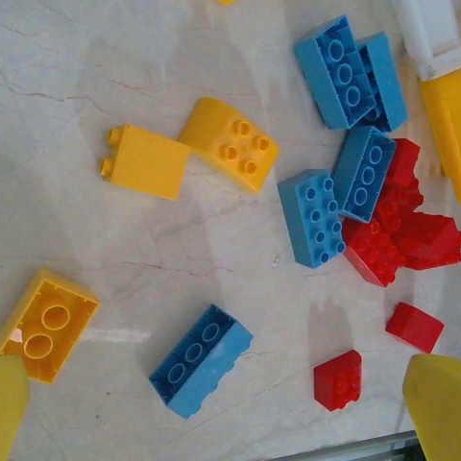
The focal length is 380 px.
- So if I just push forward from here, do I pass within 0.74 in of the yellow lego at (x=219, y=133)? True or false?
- false
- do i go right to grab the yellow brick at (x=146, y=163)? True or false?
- false
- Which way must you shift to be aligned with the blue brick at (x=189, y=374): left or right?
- left
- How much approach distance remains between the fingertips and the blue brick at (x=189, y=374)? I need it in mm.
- 96 mm
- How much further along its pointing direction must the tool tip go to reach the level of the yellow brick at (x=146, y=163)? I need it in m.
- 0.126 m
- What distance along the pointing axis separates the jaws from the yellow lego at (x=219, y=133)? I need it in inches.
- 5.8 in
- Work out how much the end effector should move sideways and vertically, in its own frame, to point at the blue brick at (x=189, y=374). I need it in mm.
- 14 mm to the left, 101 mm down
